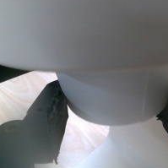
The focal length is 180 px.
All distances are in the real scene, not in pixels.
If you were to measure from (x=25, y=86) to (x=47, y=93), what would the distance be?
29.7 cm

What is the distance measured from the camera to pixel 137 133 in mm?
189

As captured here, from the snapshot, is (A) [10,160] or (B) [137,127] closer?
(A) [10,160]

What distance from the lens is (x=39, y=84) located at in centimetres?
37.2

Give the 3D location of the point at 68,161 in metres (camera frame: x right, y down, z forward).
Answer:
(-0.017, 0.089, 0.213)

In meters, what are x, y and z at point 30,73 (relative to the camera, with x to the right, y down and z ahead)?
(-0.116, -0.022, 0.414)

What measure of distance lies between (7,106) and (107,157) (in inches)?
7.78

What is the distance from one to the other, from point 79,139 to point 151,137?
0.317ft

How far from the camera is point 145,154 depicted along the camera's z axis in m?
0.188

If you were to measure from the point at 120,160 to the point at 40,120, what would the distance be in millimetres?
153

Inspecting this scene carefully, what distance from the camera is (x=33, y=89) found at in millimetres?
357

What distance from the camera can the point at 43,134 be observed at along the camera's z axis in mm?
73

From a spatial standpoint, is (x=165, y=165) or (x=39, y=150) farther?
(x=165, y=165)

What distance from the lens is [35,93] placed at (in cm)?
34.5

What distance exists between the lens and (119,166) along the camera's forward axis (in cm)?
18.9

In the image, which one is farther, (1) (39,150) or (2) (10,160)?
(1) (39,150)

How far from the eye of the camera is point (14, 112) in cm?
30.1
